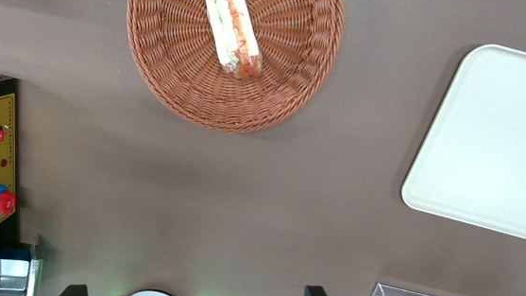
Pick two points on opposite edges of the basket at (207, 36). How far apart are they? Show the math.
True span ≈ 29.0 cm
Edges: (129, 36), (341, 36)
Span in the image = 341 − 129 = 212 px
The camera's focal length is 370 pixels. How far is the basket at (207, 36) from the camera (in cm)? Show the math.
Depth = focal length × true span / span in the image = 370 × 29.0 / 212 = 50.6 cm
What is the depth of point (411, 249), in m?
0.64
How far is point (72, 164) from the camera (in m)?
0.66
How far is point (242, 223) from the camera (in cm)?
66.4
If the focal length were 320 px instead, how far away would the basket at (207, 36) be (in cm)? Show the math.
Depth = focal length × true span / span in the image = 320 × 29.0 / 212 = 43.8 cm
